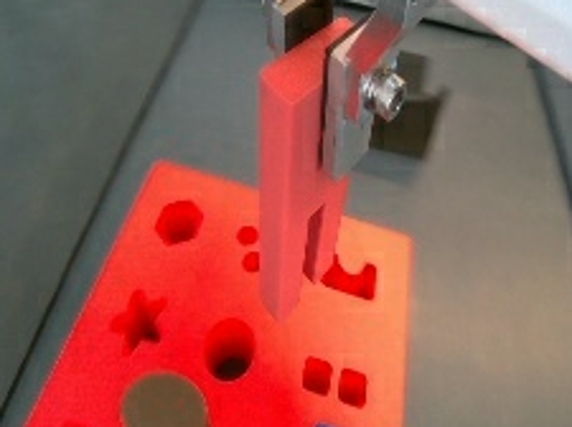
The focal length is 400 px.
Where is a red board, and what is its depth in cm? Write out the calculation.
Pixel: (179, 288)
Opposite edges: (63, 348), (406, 365)
Size in pixels = √((406 - 63)² + (365 - 348)²) = 343 px
True size ≈ 23.6 cm
Depth = focal length · true size / size in pixels = 400 · 23.6 / 343 = 27.5 cm
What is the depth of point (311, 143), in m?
0.131
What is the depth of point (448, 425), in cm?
31.3
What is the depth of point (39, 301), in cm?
32.4
